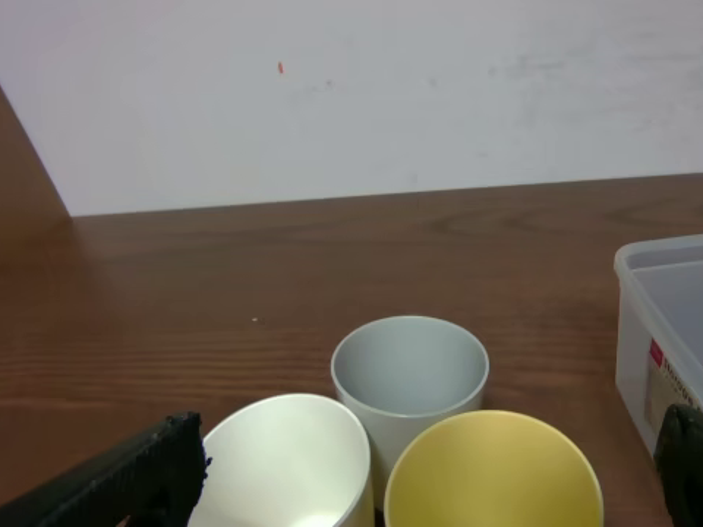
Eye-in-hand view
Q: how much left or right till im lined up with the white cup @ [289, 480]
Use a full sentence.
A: To line the gripper up with the white cup @ [289, 480], it needs to move 6.4 centimetres left.
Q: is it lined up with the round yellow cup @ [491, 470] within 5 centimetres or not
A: Nope
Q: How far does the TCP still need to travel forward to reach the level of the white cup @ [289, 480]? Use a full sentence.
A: Along the tool axis, the white cup @ [289, 480] sits beyond the tool tip by 9.0 centimetres.
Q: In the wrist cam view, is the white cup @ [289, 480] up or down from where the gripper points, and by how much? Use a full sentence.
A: In the wrist view, the vertical jog that puts the tool tip in line with the white cup @ [289, 480] is 12.4 centimetres down.
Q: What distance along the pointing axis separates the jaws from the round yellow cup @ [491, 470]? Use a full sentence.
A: The forward offset of the round yellow cup @ [491, 470] from the gripper's fingertips along the tool axis is 7.6 centimetres.
